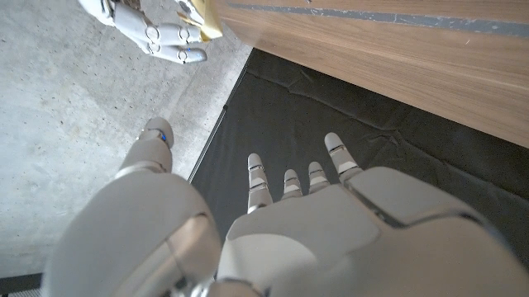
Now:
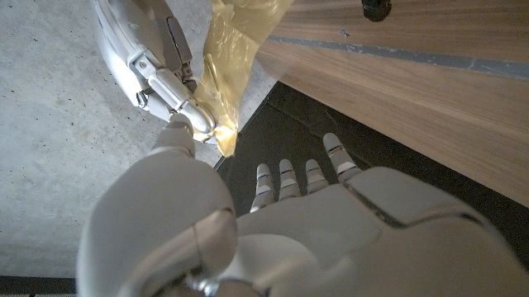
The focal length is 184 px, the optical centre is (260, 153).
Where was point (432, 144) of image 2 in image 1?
[384, 84]
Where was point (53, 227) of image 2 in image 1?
[67, 223]
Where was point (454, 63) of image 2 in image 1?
[384, 19]
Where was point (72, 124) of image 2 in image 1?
[61, 122]
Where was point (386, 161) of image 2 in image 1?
[354, 105]
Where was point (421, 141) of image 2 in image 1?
[376, 83]
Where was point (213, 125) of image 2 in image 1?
moved
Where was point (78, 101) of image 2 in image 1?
[62, 98]
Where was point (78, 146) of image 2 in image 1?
[72, 143]
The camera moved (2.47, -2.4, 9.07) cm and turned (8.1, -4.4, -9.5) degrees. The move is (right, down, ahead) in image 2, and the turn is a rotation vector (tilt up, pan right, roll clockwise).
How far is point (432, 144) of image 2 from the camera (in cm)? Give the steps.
Match in image 1: (384, 84)
Lens distortion: small, but non-square pixels can throw off triangulation
Depth by eye ≈ 37.6 cm
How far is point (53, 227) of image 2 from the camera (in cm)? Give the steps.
Match in image 1: (67, 223)
Lens distortion: small, but non-square pixels can throw off triangulation
Depth by eye ≈ 90.0 cm
